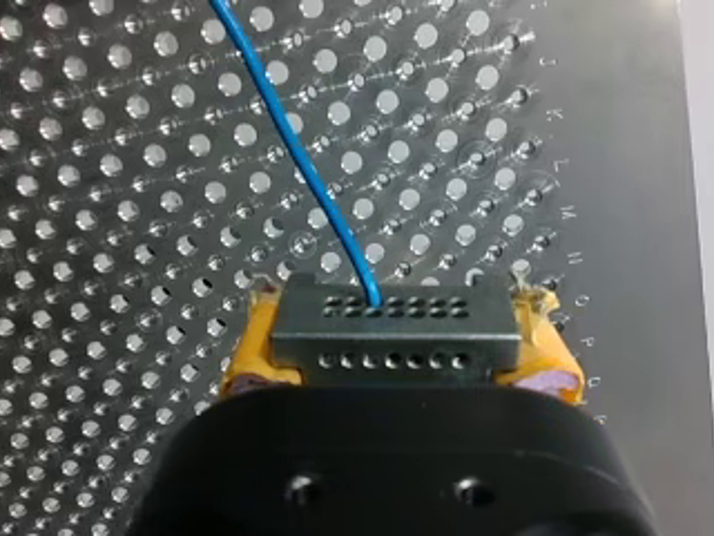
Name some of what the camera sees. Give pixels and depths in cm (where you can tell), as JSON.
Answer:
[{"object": "table", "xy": [56, 224], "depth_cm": 31.1}, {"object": "connector", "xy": [391, 331]}, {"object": "cable", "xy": [295, 152]}]

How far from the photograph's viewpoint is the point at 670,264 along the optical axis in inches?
11.95

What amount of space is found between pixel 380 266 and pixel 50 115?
0.514ft

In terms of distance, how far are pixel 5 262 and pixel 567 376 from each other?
0.29 m

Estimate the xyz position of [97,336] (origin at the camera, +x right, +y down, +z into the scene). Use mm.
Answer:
(-124, 33, 329)

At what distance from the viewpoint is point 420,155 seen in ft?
0.99

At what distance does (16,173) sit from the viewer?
0.30 m

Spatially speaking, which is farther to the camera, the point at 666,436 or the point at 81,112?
the point at 666,436

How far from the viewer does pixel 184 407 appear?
33.8 cm

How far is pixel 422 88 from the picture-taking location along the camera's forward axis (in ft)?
0.96

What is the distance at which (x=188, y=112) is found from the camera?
0.30 meters

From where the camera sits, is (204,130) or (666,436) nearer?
(204,130)

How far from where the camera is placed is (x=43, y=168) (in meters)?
0.30

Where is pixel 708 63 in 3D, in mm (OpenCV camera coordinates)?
(153, -89, 288)

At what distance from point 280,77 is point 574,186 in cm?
13.8

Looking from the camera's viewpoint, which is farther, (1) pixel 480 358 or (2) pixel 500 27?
(2) pixel 500 27

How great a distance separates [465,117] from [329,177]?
67mm

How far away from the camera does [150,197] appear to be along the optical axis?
306mm
